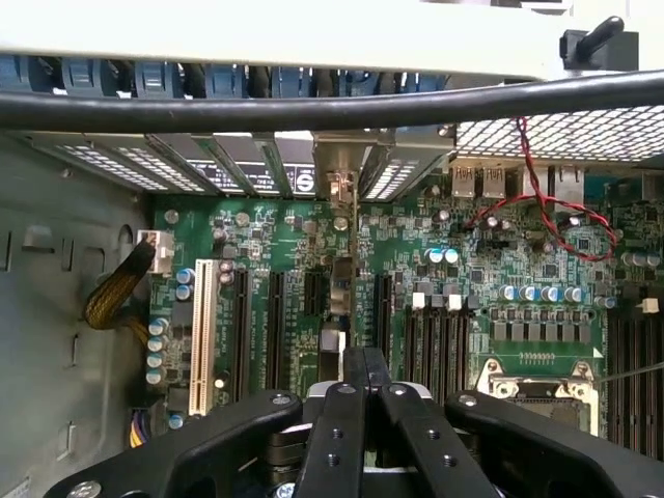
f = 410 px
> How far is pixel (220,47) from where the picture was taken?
92 mm.
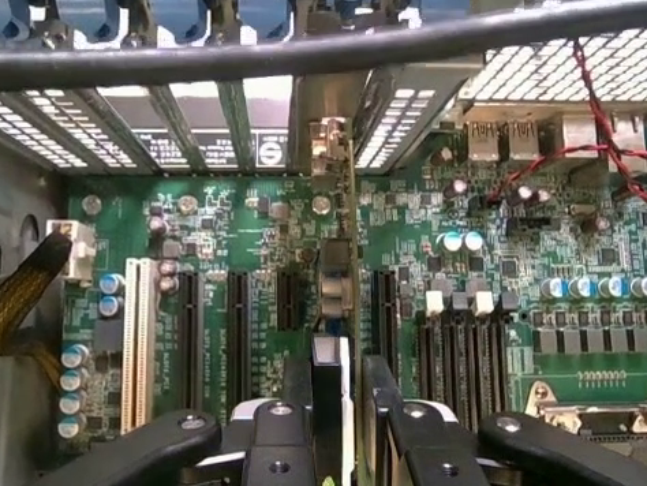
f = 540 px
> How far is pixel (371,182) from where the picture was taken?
241 mm.
